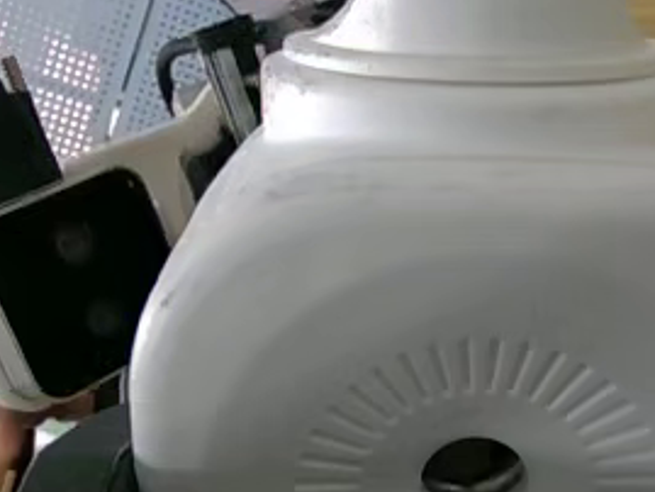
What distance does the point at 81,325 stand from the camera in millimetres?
203

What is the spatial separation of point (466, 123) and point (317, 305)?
1.8 cm

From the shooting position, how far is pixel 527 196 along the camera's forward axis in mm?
68

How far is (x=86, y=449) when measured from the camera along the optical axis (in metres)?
0.081

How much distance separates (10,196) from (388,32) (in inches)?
5.70

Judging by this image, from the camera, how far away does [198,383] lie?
0.233 ft

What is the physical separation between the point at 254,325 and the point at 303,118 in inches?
0.71

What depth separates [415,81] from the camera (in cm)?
7.2

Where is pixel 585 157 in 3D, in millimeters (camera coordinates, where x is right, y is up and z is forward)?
(19, 7, 71)

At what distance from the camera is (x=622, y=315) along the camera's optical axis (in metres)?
0.068

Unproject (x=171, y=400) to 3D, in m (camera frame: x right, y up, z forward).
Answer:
(-0.012, -0.012, 0.072)

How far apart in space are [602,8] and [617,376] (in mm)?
28

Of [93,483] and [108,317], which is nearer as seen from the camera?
[93,483]

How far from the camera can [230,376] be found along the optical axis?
0.071 metres

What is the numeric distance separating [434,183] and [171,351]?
23 mm

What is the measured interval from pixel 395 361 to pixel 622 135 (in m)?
0.024

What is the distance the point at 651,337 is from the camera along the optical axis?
2.70 inches

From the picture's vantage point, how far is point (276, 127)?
0.081 m

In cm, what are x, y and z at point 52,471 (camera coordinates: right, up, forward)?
(-2.3, -1.9, 7.8)

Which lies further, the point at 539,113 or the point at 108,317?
the point at 108,317
